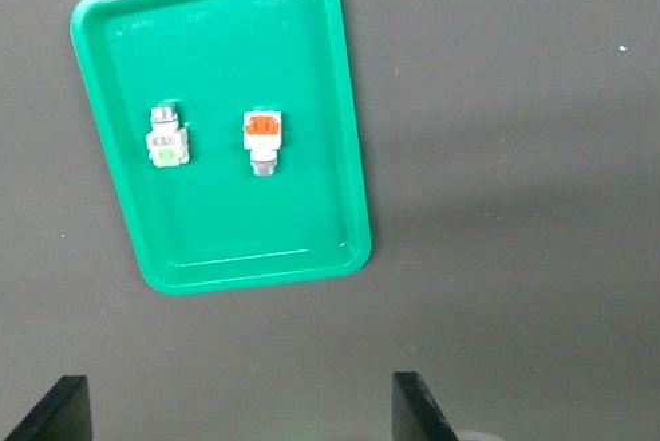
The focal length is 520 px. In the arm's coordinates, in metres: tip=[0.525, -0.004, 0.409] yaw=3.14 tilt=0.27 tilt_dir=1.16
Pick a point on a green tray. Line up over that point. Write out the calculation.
Green tray: at (222, 42)
Where the gripper would land: (306, 143)
Error right in the picture ≈ -0.085 m
Error up in the picture ≈ 0.105 m
Picture right, in the arm's axes = (cos(yaw), sin(yaw)) = (cos(3.14), sin(3.14)) = (-1.000, 0.002)
Picture up, in the arm's axes = (-sin(yaw), cos(yaw)) = (-0.002, -1.000)
Move = error right × picture right + error up × picture up = -0.085 × (-1.000, 0.002) + 0.105 × (-0.002, -1.000) = (0.085, -0.105) m
Goal = tip + move = (0.525, -0.004) + (0.085, -0.105) = (0.610, -0.109) m
Distance to move = √(0.085² + (-0.105)²) = 0.135 m
Lined up before the move (within 0.02 m)? 0.135 ≥ 0.02, so no
